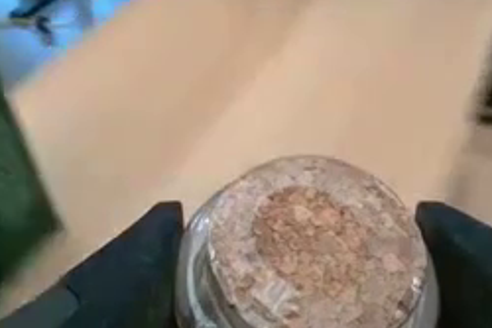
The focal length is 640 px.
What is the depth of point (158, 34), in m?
0.323
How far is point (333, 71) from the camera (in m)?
0.275
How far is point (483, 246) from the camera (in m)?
0.084
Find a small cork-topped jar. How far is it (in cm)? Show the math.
Position in the image: (306, 279)
Endpoints: (178, 314), (435, 314)
Apparent size = 435 - 178 = 257 px
Physical size ≈ 3.5 cm
Distance from the camera = focal length × physical size / apparent size = 640 × 3.5 / 257 = 8.7 cm
